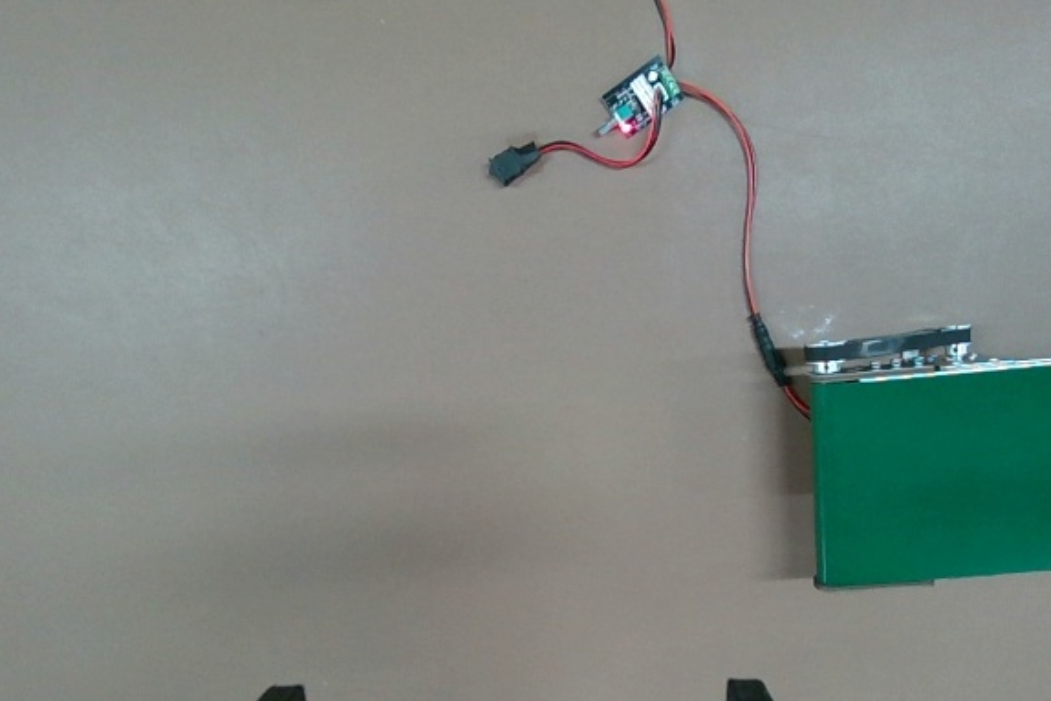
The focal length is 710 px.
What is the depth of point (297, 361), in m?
0.573
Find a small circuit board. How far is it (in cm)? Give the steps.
Pixel: (627, 101)
Edge pixels: (599, 128), (672, 76)
Size in the image = √((672 - 599)² + (128 - 76)²) = 90 px
True size ≈ 6.2 cm
Distance from the camera = focal length × true size / size in the image = 710 × 6.2 / 90 = 48.9 cm
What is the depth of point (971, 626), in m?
0.581
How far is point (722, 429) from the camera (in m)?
0.562
